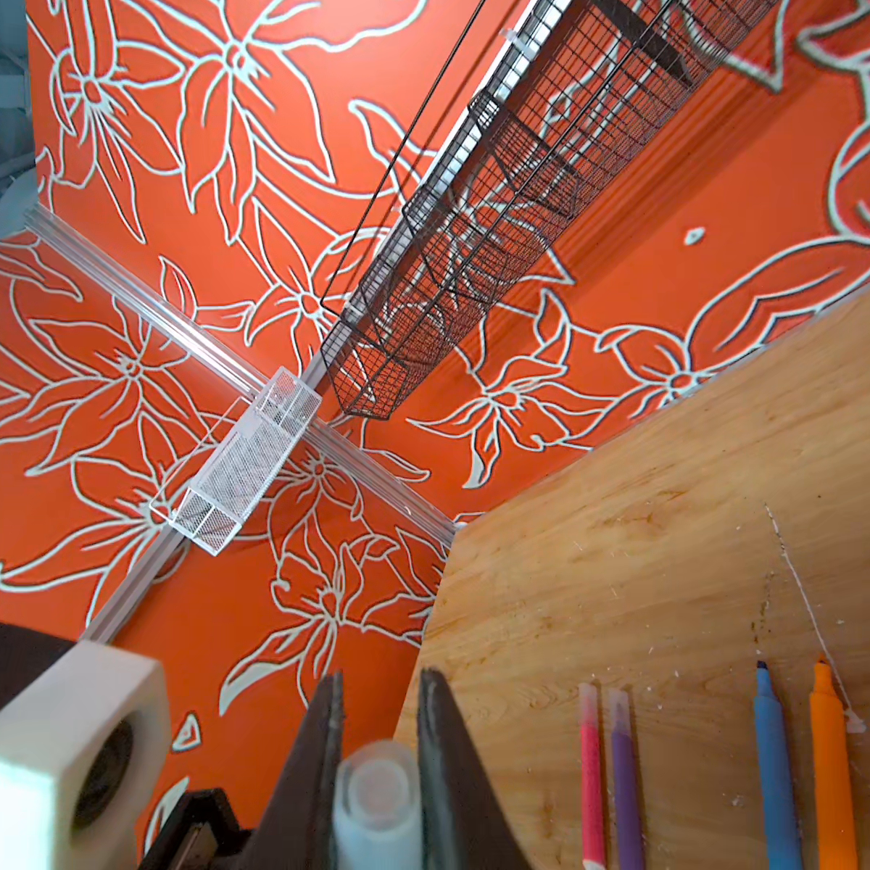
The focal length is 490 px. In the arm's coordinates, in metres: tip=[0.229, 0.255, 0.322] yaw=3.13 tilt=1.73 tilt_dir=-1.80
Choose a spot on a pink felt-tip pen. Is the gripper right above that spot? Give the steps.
Pink felt-tip pen: pixel (591, 776)
Going straight down, the gripper lands: right of the picture
Error right in the picture ≈ -0.124 m
Error up in the picture ≈ 0.252 m
Picture right, in the arm's axes = (cos(yaw), sin(yaw)) = (cos(3.13), sin(3.13)) = (-1.000, 0.012)
Picture up, in the arm's axes = (-sin(yaw), cos(yaw)) = (-0.012, -1.000)
Move = error right * picture right + error up * picture up = -0.124 * (-1.000, 0.012) + 0.252 * (-0.012, -1.000) = (0.121, -0.253) m
Goal = tip + move = (0.229, 0.255) + (0.121, -0.253) = (0.350, 0.002) m
Length of the move = sqrt(0.121^2 + (-0.253)^2) = 0.280 m
Lined up (within 0.02 m)? 0.280 >= 0.02, so no
